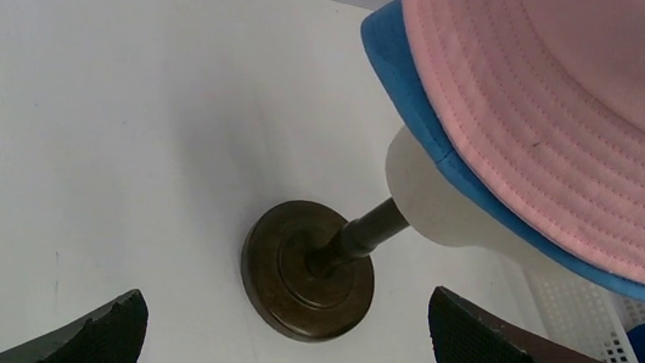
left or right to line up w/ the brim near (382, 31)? Right.
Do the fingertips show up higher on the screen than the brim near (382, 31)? No.
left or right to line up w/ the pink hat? Right.
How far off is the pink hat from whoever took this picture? 18.9 cm.
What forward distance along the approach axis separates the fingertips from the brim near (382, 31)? 15.3 cm.
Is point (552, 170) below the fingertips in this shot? No.
